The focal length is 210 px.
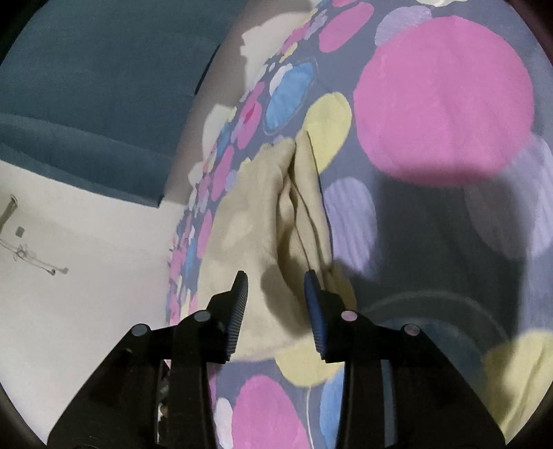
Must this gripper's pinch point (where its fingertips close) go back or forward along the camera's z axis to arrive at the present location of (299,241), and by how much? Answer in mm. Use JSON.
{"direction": "forward", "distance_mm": 54}

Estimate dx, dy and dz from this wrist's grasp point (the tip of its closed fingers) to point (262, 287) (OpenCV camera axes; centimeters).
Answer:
(-1.2, 1.6, 3.4)

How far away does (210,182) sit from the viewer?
0.65m

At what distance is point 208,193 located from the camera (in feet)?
2.09

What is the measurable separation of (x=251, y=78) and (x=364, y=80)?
0.61 m

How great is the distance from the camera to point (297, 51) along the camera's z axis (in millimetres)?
349

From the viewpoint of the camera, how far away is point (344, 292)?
13.2cm

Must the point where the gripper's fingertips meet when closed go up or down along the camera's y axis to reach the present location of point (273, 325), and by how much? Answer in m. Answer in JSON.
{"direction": "down", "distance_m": 0.043}

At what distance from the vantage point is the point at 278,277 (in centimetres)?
16.4

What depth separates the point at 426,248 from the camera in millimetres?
91

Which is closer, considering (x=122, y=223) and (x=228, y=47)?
(x=228, y=47)

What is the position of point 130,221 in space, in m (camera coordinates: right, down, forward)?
(-0.880, -0.001, 1.063)

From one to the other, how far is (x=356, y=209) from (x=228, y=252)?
16.2 centimetres

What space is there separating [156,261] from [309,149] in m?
1.45

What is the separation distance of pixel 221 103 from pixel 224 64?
15.4cm

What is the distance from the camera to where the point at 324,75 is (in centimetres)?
23.8

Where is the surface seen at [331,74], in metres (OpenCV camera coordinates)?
(0.071, -0.190, 0.220)

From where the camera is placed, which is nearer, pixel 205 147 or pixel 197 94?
pixel 197 94

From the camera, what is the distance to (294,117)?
0.28m

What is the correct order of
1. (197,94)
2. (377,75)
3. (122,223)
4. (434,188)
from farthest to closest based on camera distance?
(122,223) → (197,94) → (377,75) → (434,188)

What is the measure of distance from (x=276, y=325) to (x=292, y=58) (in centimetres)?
47.4

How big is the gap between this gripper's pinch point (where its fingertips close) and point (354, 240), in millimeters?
58

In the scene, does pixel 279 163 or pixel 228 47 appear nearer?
pixel 279 163

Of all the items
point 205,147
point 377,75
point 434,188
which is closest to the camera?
point 434,188

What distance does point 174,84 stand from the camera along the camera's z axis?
0.50 metres

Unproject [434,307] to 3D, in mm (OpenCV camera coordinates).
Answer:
(78, 43, 77)

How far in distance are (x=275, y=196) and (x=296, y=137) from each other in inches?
3.36
